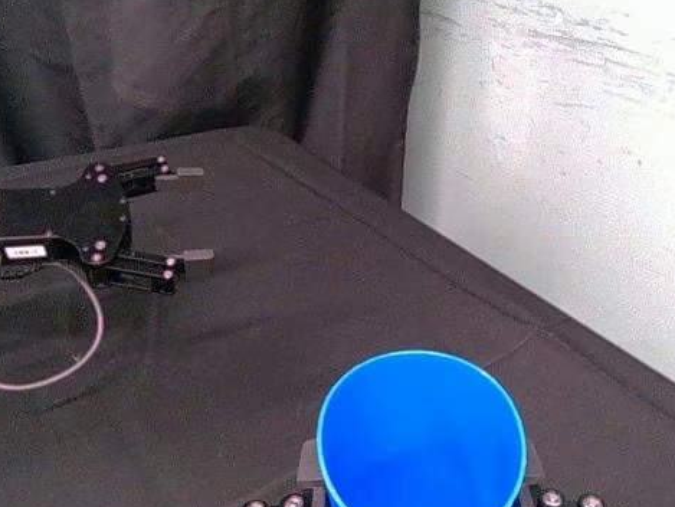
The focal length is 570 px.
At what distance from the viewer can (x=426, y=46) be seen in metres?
0.918

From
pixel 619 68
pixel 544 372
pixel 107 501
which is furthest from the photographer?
pixel 619 68

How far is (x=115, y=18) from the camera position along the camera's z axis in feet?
2.371

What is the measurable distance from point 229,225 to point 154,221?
0.081 meters

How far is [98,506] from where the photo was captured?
0.328 m

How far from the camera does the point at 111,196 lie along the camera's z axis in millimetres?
382

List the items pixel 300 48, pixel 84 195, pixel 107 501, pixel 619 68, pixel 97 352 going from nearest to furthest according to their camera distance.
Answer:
pixel 107 501 < pixel 84 195 < pixel 97 352 < pixel 619 68 < pixel 300 48

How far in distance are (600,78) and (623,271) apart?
0.243 m

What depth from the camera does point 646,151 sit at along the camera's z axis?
2.094 ft

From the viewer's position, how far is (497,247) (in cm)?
90.0

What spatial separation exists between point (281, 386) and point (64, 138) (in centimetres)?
54.7

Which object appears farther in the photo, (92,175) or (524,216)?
(524,216)

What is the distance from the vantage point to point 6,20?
0.699 meters

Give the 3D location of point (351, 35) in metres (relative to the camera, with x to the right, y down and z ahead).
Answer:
(0.022, -0.307, 0.812)

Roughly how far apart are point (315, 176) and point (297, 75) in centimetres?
19.7

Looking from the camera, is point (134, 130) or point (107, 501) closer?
point (107, 501)

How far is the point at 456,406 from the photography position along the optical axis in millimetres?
176

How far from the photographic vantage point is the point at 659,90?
607 millimetres

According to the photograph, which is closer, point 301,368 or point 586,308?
point 301,368

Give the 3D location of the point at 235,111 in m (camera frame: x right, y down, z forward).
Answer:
(-0.144, -0.202, 0.831)

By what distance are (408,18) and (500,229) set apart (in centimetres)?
34.3

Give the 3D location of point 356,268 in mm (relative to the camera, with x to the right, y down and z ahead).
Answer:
(18, 15, 538)

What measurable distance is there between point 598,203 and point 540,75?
0.613 feet
